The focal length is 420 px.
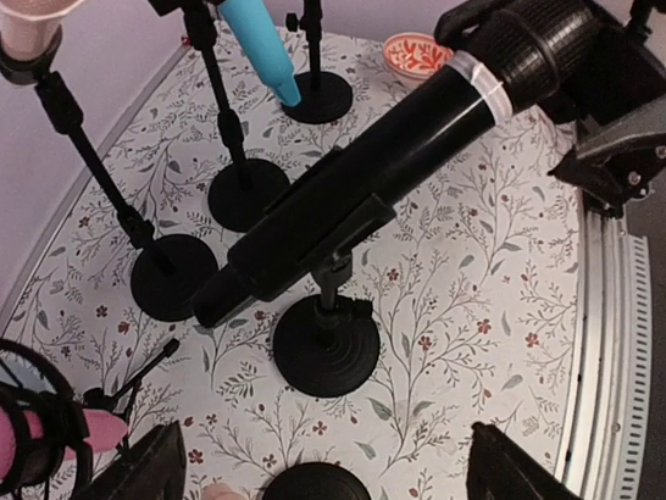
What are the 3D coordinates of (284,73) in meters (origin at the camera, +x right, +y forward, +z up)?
(-0.041, 0.333, 0.151)

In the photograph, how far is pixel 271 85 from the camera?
1.114 feet

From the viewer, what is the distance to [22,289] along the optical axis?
474mm

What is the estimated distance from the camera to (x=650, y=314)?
0.45 metres

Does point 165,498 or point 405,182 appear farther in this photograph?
point 405,182

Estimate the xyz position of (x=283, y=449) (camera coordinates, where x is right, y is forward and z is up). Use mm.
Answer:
(-50, 393, -205)

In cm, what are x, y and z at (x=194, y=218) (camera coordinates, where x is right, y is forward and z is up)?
(-18.0, 51.9, 4.0)

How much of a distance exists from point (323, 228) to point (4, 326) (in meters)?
0.55

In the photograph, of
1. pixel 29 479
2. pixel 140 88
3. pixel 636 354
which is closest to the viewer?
pixel 29 479

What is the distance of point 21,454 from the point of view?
12.3 cm

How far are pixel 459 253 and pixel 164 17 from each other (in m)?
0.66

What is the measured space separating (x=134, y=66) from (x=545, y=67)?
2.272ft

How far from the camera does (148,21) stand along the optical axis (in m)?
0.61

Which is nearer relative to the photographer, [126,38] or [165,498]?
[165,498]

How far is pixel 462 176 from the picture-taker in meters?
0.55

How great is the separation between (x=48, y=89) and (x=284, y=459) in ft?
1.27

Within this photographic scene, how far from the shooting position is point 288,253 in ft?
0.57

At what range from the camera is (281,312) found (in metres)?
0.46

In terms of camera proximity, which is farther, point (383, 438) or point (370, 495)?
point (383, 438)

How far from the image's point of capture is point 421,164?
163mm

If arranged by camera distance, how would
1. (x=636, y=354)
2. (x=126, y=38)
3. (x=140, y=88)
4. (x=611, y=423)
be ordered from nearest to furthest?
1. (x=611, y=423)
2. (x=636, y=354)
3. (x=126, y=38)
4. (x=140, y=88)

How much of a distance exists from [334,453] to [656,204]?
610mm

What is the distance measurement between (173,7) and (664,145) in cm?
33.1
